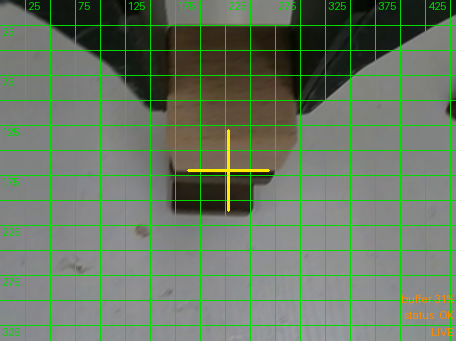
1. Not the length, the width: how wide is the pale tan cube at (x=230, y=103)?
3.0 centimetres
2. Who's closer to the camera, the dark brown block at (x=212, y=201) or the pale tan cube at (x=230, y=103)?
the pale tan cube
